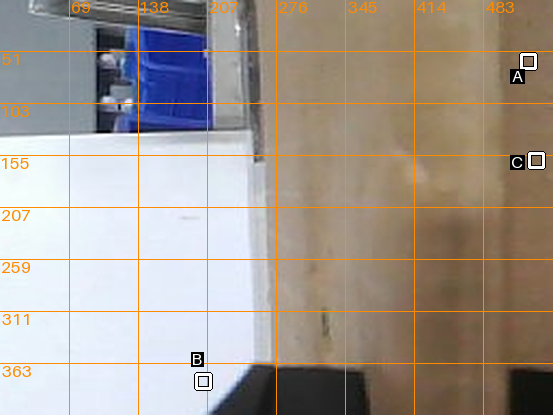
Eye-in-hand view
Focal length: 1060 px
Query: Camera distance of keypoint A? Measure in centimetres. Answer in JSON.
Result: {"estimate_cm": 33.1}
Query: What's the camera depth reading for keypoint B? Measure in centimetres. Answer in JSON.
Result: {"estimate_cm": 68.1}
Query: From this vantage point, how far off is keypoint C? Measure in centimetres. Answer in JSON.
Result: {"estimate_cm": 33.4}
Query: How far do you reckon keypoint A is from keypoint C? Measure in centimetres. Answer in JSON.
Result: {"estimate_cm": 3.1}
